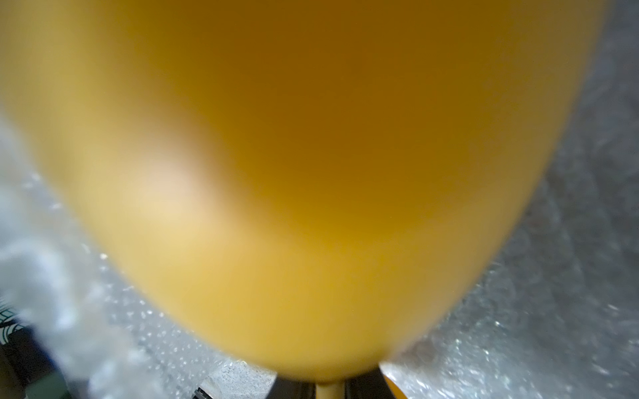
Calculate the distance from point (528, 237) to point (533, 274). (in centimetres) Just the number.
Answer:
1.3
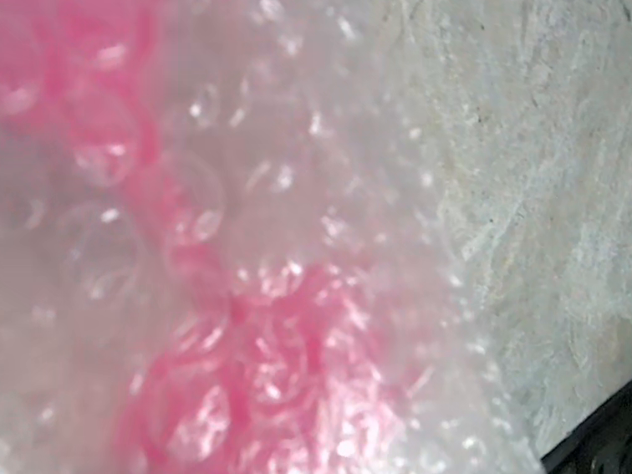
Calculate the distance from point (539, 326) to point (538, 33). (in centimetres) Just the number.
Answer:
13.4
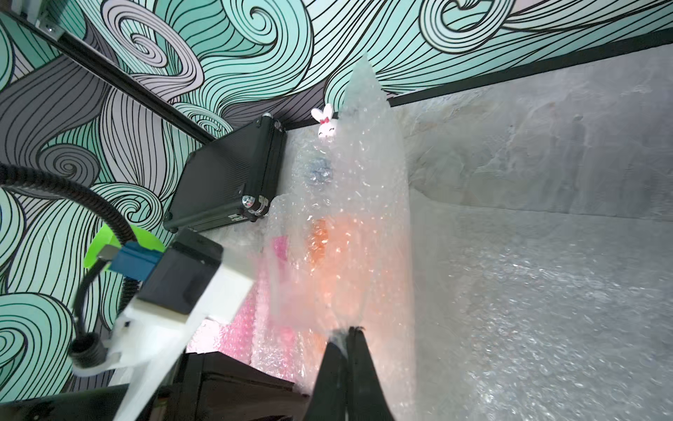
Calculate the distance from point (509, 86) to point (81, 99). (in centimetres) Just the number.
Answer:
82.8
